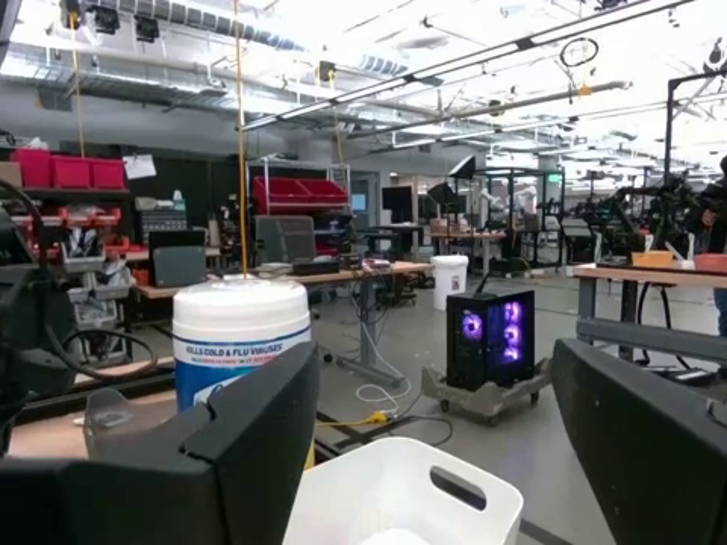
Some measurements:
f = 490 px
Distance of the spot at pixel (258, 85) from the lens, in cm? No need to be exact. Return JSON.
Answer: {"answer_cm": 508}
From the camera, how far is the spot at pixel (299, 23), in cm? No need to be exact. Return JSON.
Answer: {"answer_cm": 399}
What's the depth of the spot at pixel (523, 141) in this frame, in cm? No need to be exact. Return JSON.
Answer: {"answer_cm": 532}
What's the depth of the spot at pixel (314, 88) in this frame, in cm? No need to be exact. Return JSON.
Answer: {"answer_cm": 516}
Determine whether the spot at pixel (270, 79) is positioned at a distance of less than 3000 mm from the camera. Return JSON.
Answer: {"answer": false}
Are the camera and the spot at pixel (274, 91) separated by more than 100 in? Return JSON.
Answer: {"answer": true}
